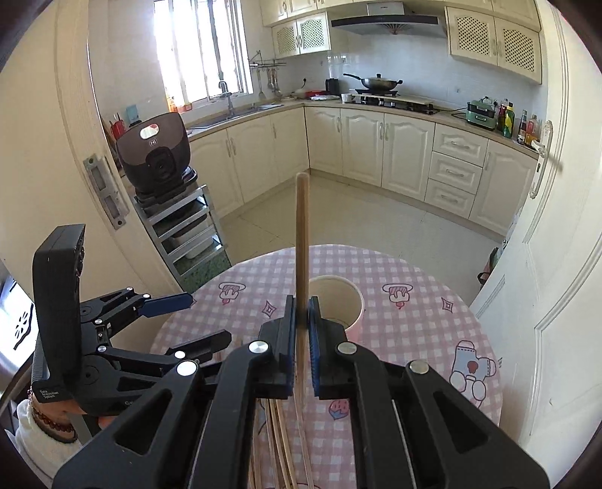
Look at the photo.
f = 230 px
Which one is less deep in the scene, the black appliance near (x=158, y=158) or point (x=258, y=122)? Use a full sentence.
Of the black appliance near (x=158, y=158) and point (x=258, y=122), the one in front from the camera's view is the black appliance near (x=158, y=158).

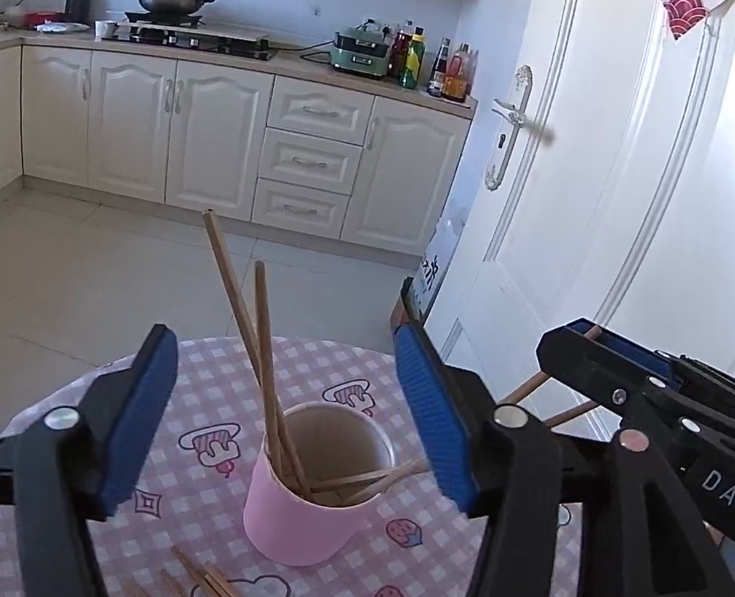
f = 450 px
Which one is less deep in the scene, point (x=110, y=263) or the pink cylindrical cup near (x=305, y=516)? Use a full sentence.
Of point (x=110, y=263) and the pink cylindrical cup near (x=305, y=516), the one in front from the camera's view is the pink cylindrical cup near (x=305, y=516).

